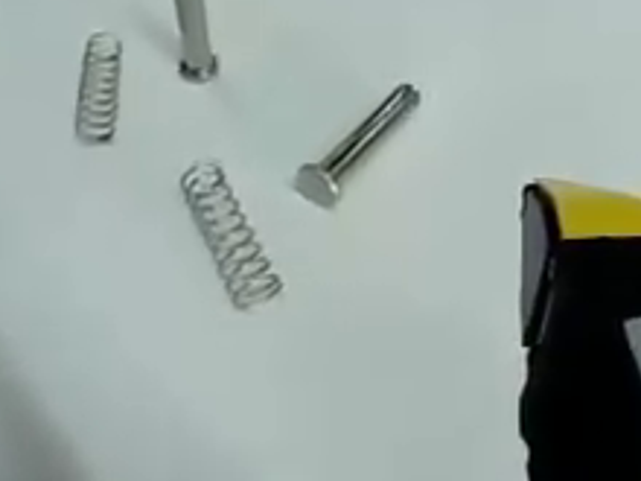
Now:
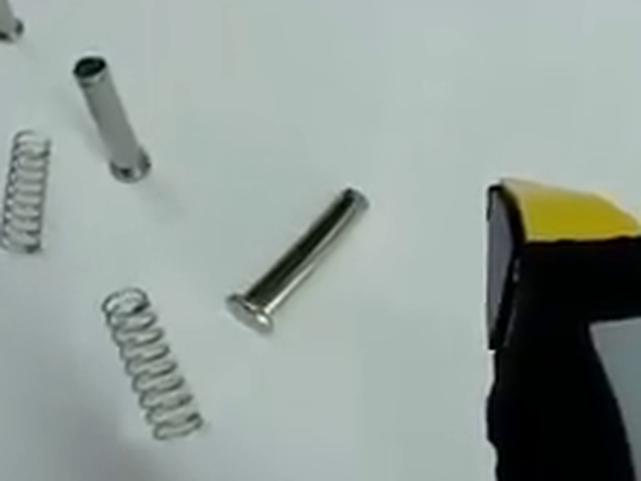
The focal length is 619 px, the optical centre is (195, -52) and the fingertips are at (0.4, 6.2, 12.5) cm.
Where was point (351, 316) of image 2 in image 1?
[407, 195]
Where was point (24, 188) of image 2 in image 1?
[97, 85]
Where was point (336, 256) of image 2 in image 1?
[394, 140]
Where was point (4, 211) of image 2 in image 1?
[78, 105]
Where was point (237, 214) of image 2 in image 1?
[300, 108]
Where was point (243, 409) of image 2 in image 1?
[313, 276]
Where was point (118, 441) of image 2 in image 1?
[196, 308]
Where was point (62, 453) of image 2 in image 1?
[145, 320]
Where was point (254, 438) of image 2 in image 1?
[322, 306]
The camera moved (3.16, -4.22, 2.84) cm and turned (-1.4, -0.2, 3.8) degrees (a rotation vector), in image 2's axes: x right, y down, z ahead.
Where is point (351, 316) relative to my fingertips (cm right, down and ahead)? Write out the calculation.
Same point in image 1: (407, 195)
Lens distortion: too large to triangulate
Estimated depth ≈ 16.7 cm
Right of the camera ≈ 5.0 cm
Down from the camera ≈ 11.7 cm
From the fingertips = (right, down, depth) - fingertips = (5.0, 11.7, 16.7) - (0.4, 6.2, 12.5) = (4.6, 5.5, 4.2) cm
If I closed now, would that point be between the fingertips? no
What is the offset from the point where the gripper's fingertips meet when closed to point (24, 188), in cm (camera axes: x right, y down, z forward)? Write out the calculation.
Same point in image 1: (97, 85)
Lens distortion: too large to triangulate
Estimated depth ≈ 23.1 cm
Right of the camera ≈ -6.9 cm
Down from the camera ≈ 9.8 cm
From the fingertips = (right, down, depth) - fingertips = (-6.9, 9.8, 23.1) - (0.4, 6.2, 12.5) = (-7.3, 3.6, 10.6) cm
If I closed now, would that point be between the fingertips? no
